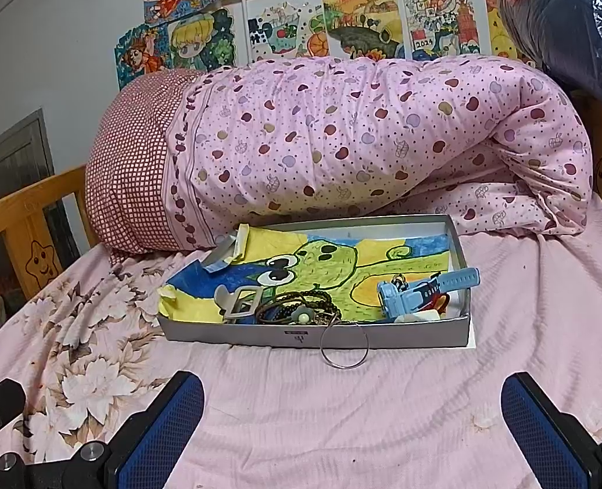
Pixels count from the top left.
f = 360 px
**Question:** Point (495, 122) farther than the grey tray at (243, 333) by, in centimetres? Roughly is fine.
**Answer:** 7

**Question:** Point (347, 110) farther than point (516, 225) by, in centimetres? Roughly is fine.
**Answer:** 7

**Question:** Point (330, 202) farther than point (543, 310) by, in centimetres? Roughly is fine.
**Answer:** 24

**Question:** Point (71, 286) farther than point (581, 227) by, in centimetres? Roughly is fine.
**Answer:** 16

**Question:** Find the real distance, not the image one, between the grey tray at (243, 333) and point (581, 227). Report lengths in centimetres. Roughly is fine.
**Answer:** 48

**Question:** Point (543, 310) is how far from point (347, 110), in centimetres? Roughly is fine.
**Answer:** 39

